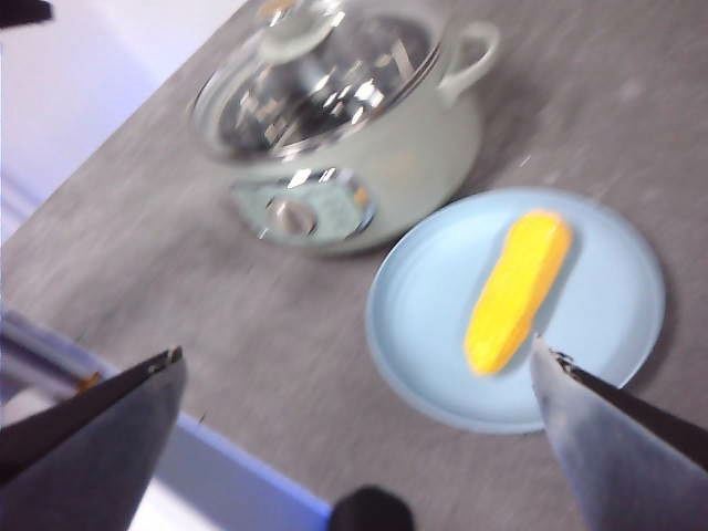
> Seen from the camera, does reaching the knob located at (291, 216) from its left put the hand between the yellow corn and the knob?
no
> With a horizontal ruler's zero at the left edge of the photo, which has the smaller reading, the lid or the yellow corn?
the lid
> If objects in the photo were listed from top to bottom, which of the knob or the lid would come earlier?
the lid
